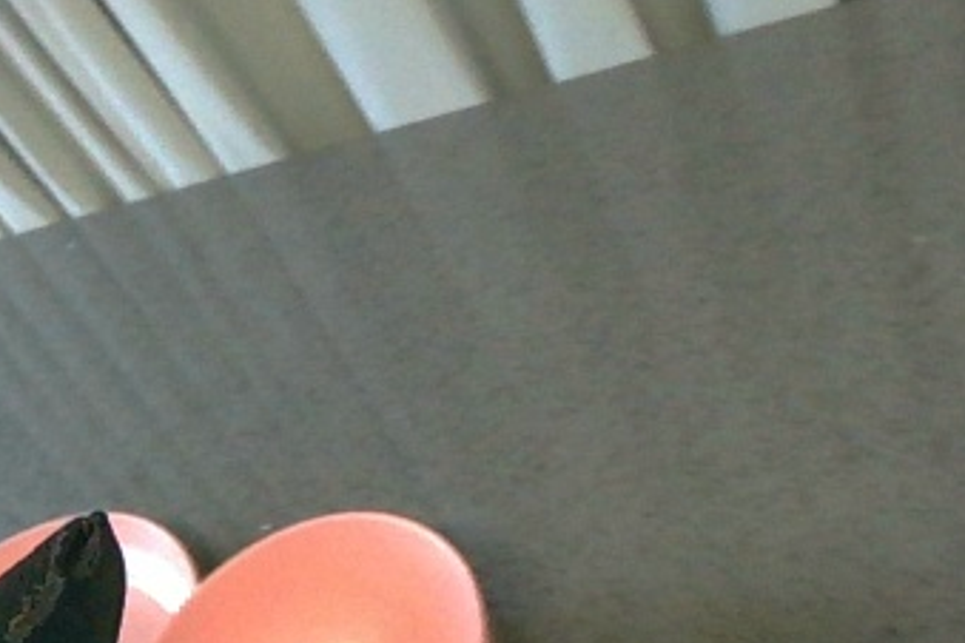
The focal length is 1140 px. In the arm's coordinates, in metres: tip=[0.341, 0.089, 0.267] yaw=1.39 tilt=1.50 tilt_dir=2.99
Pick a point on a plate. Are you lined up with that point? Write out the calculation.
Plate: pixel (146, 576)
Spot straight below the gripper: below the picture
Offset right in the picture: about -0.256 m
Offset up in the picture: about 0.262 m
Picture right, in the arm's axes = (cos(yaw), sin(yaw)) = (cos(1.39), sin(1.39)) = (0.180, 0.984)
Picture up, in the arm's axes = (-sin(yaw), cos(yaw)) = (-0.984, 0.180)
Move = offset right * picture right + offset up * picture up = -0.256 * (0.180, 0.984) + 0.262 * (-0.984, 0.180) = (-0.304, -0.205) m
Goal = tip + move = (0.341, 0.089) + (-0.304, -0.205) = (0.037, -0.116) m
Length of the move = sqrt((-0.304)^2 + (-0.205)^2) = 0.367 m
Lined up (within 0.02 m)? 0.367 >= 0.02, so no
